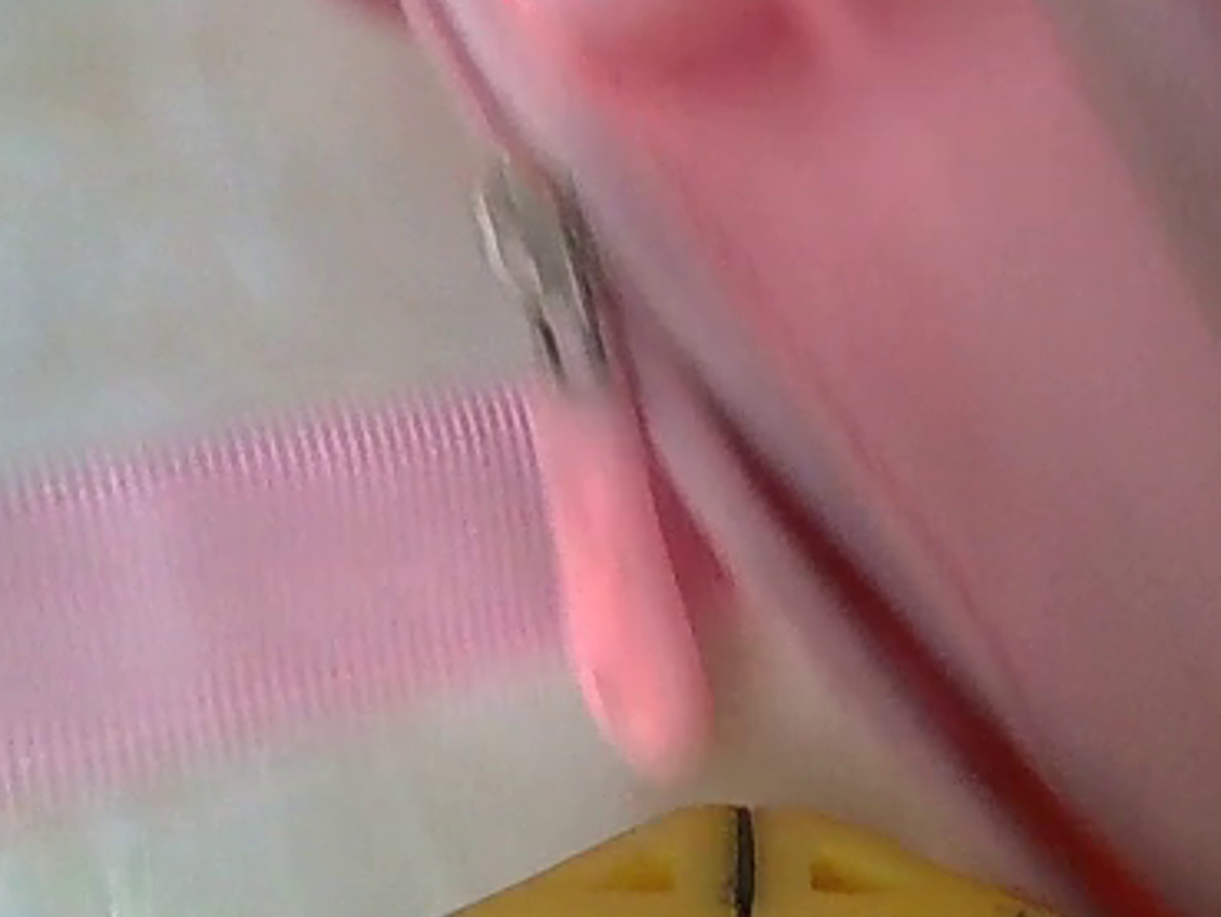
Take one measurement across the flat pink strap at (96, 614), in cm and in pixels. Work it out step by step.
Real span ≈ 2.7 cm
Edges: (62, 473), (135, 775)
Span in pixels = √((135 − 62)² + (775 − 473)²) = 311 px
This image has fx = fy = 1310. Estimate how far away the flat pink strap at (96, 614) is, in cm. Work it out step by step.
Distance from the camera = focal length × real span ÷ span in pixels = 1310 × 2.7 ÷ 311 = 11.4 cm
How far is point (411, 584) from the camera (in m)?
0.11
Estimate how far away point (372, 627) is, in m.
0.11
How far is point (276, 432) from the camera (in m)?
0.12
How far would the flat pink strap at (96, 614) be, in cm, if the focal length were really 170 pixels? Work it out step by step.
Distance from the camera = focal length × real span ÷ span in pixels = 170 × 2.7 ÷ 311 = 1.5 cm
